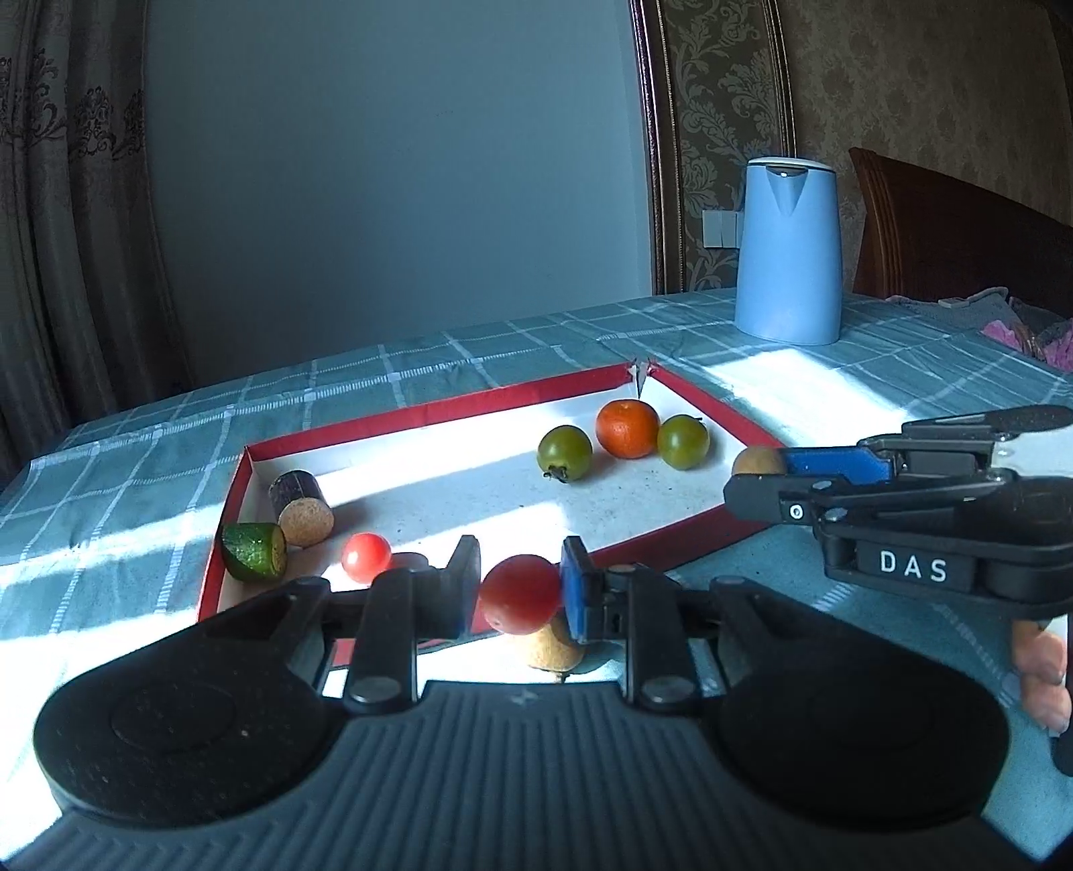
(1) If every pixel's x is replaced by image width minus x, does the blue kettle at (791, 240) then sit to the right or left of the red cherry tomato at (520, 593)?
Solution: Left
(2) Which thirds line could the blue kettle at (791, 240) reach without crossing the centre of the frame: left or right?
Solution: Right
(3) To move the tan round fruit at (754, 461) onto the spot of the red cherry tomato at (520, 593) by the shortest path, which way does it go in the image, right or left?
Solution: Left
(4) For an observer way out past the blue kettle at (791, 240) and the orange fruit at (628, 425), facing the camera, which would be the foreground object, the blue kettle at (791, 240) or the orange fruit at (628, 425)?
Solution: The blue kettle
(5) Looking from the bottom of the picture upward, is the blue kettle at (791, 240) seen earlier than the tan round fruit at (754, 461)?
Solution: No
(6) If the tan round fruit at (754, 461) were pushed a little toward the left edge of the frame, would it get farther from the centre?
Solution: No
